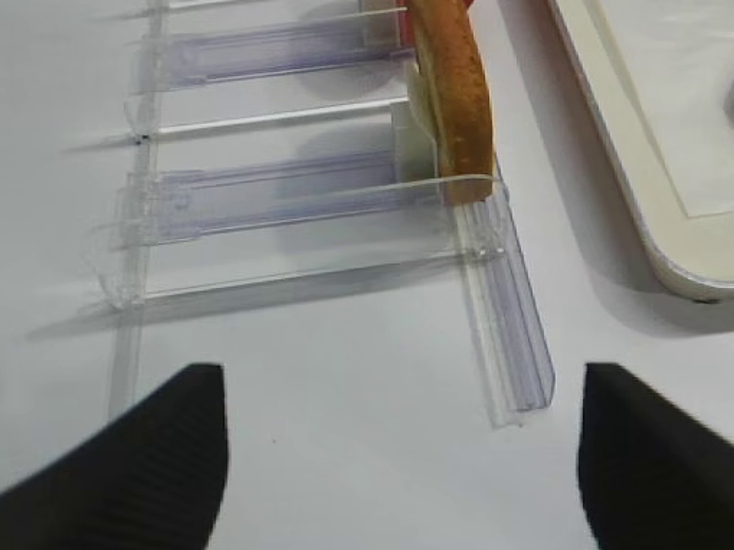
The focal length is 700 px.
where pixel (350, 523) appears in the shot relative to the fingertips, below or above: Below.
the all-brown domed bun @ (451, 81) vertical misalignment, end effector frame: Up 3 cm.
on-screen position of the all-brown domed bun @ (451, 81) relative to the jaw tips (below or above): Above.
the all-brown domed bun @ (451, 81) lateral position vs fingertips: Right 2 cm.
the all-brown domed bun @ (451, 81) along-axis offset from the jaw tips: 17 cm.
